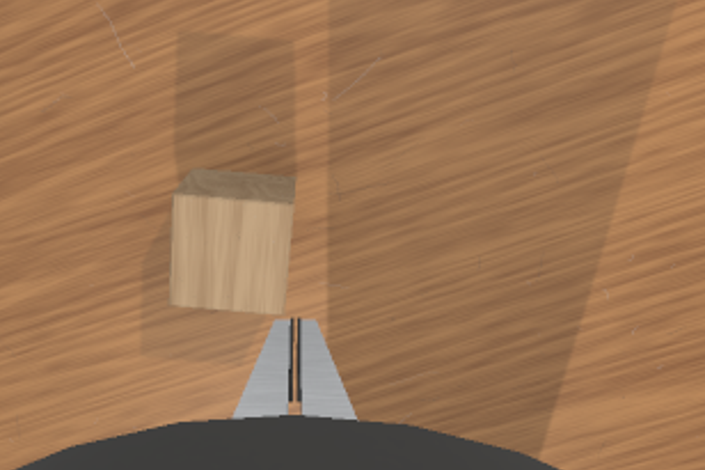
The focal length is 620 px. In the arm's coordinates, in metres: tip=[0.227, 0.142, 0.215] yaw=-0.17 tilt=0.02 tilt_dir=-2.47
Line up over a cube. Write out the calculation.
Cube: at (232, 241)
Where the gripper would land: (300, 180)
Offset right in the picture ≈ -0.023 m
Offset up in the picture ≈ -0.012 m
Picture right, in the arm's axes = (cos(yaw), sin(yaw)) = (cos(-0.17), sin(-0.17)) = (0.986, -0.169)
Picture up, in the arm's axes = (-sin(yaw), cos(yaw)) = (0.169, 0.986)
Move = offset right · picture right + offset up · picture up = -0.023 · (0.986, -0.169) + (-0.012) · (0.169, 0.986) = (-0.025, -0.008) m
Goal = tip + move = (0.227, 0.142) + (-0.025, -0.008) = (0.202, 0.134) m
Length of the move = √((-0.025)² + (-0.008)²) = 0.026 m
Already lined up (within 0.02 m)? 0.026 ≥ 0.02, so no
